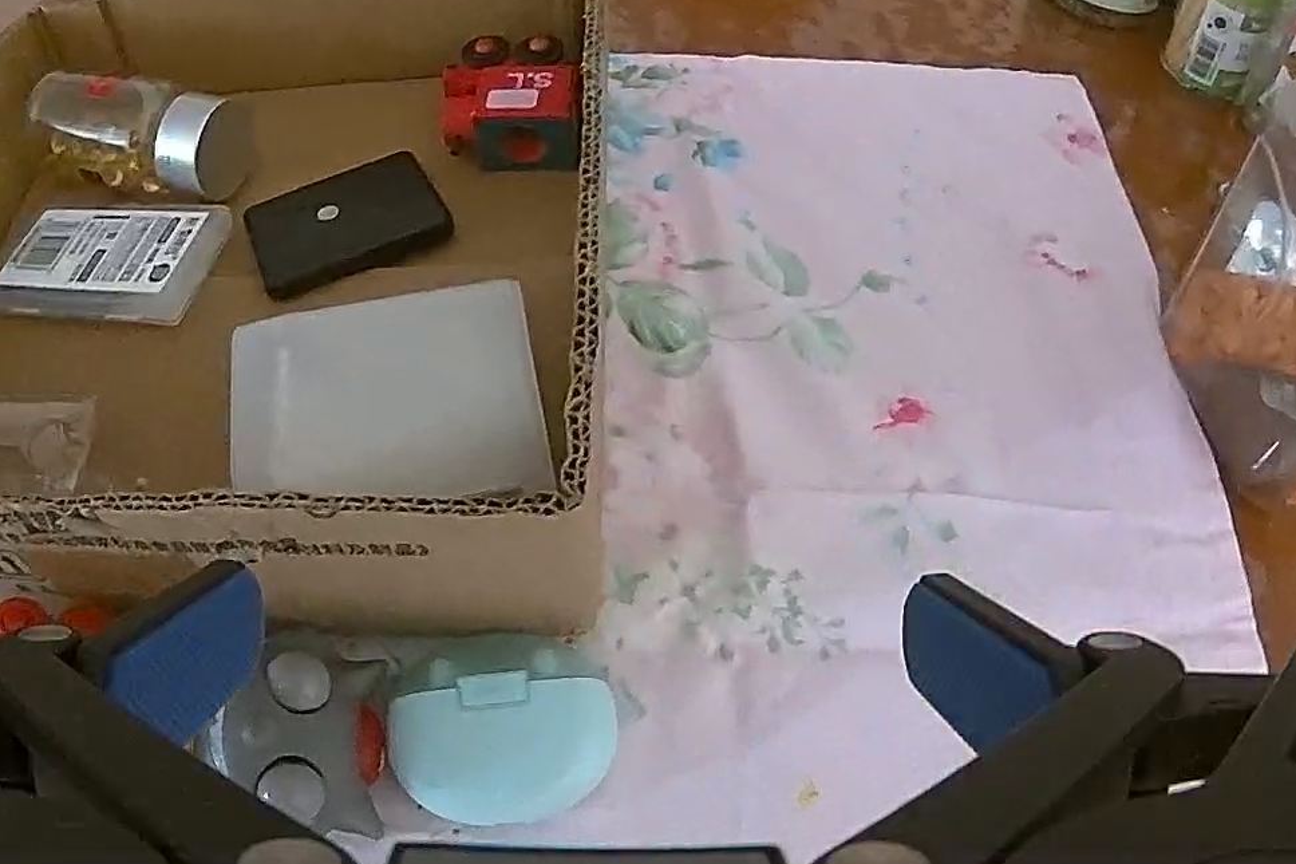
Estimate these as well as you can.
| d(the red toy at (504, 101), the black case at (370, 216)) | 6.2 centimetres. |
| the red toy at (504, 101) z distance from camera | 34.6 centimetres. |
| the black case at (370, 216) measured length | 6.7 centimetres. |
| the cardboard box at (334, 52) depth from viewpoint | 39.8 centimetres. |
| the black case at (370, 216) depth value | 33.9 centimetres. |
